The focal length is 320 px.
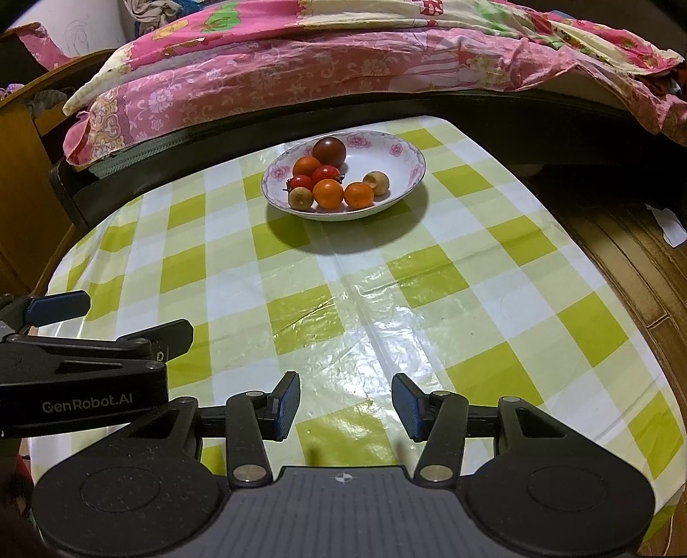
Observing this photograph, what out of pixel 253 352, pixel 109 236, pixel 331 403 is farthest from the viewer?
pixel 109 236

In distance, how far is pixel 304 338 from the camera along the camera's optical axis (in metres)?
0.244

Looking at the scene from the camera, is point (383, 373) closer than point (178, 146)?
Yes

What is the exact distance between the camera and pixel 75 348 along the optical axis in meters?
0.088

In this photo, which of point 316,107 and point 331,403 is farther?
point 316,107

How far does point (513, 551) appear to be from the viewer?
0.108ft

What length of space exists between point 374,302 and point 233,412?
0.184m

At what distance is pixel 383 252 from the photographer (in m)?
0.288

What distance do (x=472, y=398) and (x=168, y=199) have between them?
1.481ft

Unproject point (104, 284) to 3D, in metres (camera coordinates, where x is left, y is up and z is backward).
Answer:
(0.291, 0.021, -0.303)

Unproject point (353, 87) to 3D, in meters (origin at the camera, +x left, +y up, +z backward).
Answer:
(-0.011, 0.320, -0.395)

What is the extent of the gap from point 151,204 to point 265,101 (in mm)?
227

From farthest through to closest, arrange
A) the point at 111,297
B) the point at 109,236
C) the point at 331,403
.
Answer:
the point at 109,236
the point at 111,297
the point at 331,403

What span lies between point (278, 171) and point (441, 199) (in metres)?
0.193

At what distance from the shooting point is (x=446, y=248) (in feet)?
0.923

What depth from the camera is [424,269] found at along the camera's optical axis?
0.885 feet

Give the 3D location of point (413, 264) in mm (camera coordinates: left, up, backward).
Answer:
(-59, 34, -275)

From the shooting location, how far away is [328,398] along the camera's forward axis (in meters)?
0.213

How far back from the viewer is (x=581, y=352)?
0.653 feet

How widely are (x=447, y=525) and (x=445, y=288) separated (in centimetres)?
22.9

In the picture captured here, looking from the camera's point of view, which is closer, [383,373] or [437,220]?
[383,373]

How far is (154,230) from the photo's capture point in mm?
355

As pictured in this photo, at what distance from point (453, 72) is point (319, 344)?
47.0cm
